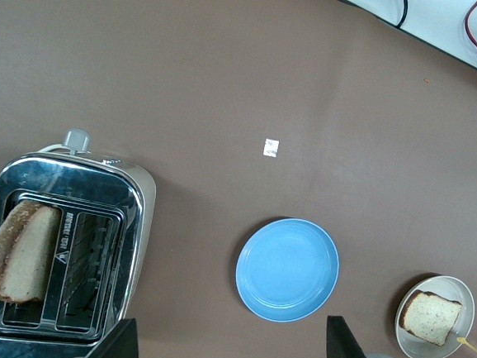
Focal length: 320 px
To find the toaster in a copy of this photo rotated 180 degrees, should you look on the left or right? Answer: right
Would the toaster get closer to the centre if the camera's view shifted left? Answer: yes
